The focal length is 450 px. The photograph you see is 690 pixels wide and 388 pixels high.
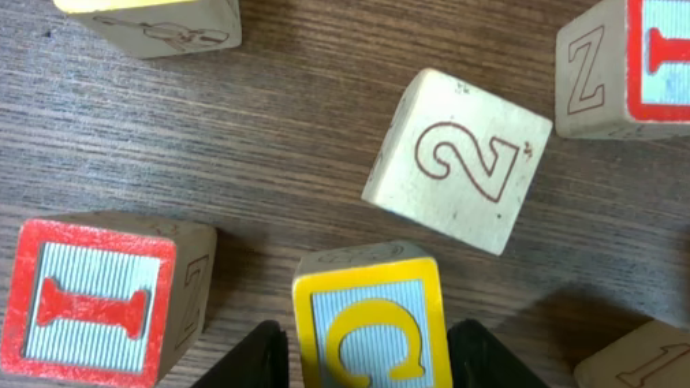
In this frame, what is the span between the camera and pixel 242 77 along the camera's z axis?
0.12 meters

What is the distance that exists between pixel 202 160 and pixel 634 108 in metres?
0.10

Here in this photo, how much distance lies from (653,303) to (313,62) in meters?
0.12

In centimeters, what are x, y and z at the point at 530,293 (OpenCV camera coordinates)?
(5.2, 2.8, 12.1)

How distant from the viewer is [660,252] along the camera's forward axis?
0.12m

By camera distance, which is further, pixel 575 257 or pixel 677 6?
pixel 575 257

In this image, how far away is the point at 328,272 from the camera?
3.53 inches

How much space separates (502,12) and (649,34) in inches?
1.63

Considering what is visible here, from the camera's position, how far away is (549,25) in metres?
0.12

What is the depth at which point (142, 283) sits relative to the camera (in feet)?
0.29

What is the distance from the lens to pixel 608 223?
12.2cm

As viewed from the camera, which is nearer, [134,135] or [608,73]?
[608,73]

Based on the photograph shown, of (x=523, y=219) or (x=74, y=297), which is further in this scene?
(x=523, y=219)

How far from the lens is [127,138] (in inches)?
4.70

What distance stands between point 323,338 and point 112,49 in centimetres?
9.2

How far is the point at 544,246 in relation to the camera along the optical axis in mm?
121

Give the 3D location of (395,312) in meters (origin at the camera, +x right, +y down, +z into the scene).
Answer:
(0.010, 0.024, 0.088)

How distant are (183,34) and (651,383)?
0.14 meters

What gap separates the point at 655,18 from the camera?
0.294 feet

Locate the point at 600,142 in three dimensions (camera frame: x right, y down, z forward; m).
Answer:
(0.073, -0.015, 0.122)

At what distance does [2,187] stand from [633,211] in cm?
17.1
